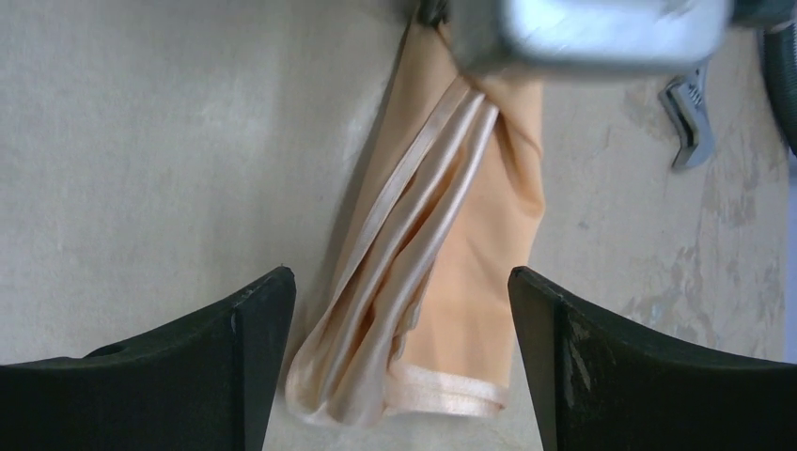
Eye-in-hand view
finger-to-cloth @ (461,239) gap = 7.6 centimetres.
